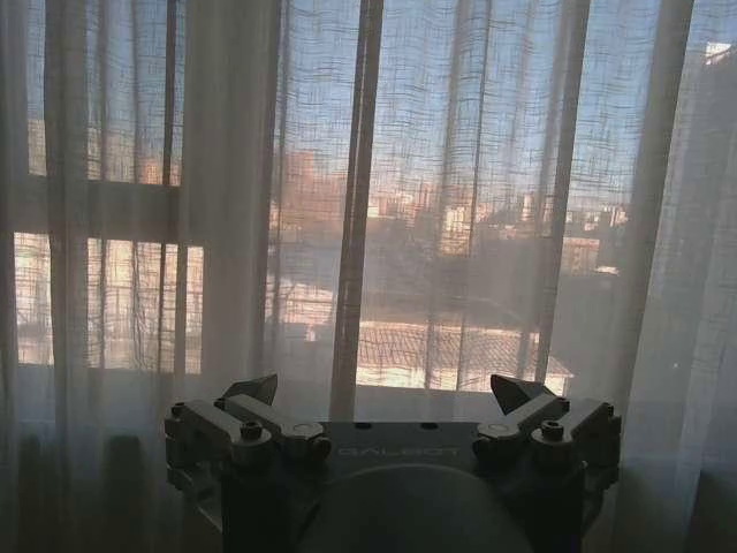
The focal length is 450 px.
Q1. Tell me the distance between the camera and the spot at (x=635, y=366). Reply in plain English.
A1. The depth is 10.9 feet.

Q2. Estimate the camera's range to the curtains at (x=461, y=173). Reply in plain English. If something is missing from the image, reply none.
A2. It's 10.4 feet away.

